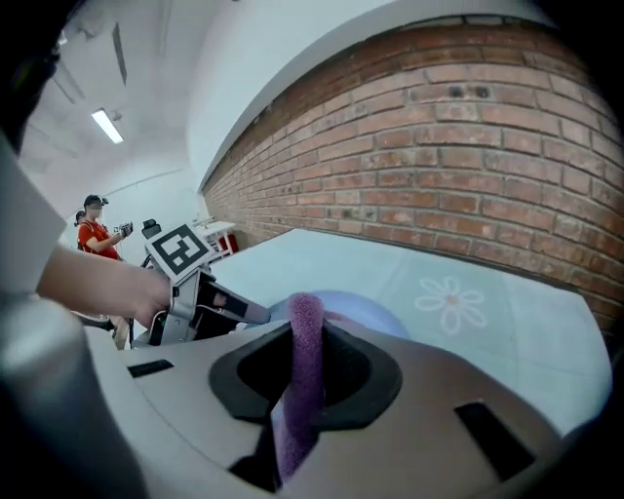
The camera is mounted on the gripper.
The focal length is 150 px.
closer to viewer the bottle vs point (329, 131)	Not in this picture
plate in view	YES
